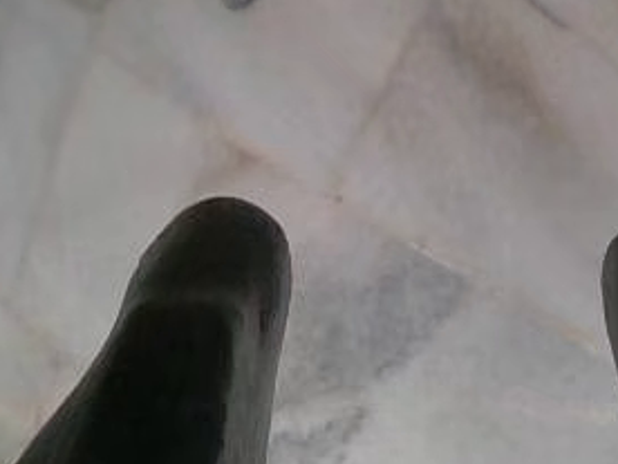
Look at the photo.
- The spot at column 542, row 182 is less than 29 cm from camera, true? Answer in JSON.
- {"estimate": false}
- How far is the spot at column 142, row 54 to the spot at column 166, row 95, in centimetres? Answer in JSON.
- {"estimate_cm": 4.3}
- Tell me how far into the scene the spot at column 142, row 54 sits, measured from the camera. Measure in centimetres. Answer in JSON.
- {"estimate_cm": 78.3}
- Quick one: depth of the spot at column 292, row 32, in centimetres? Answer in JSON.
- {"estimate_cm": 72.0}
